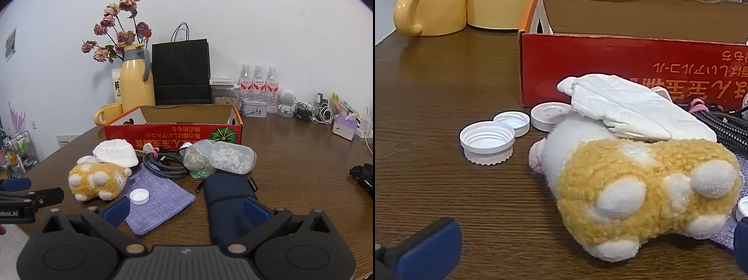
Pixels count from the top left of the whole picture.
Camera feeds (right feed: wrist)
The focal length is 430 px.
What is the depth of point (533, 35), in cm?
36.0
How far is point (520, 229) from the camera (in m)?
0.25
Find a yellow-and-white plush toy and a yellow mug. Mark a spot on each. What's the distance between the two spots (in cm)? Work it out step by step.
Yellow-and-white plush toy: at (641, 185), depth ≈ 21.0 cm
Yellow mug: at (431, 13), depth ≈ 57.5 cm
Gap across the image ≈ 31.8 cm
Depth gap = 57.5 - 21.0 = 36.5 cm
Distance = √(gap across the image² + depth gap²) = √(31.8² + 36.5²) = 48.4 cm
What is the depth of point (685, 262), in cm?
23.2
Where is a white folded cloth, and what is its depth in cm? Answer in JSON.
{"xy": [635, 108], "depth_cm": 28.6}
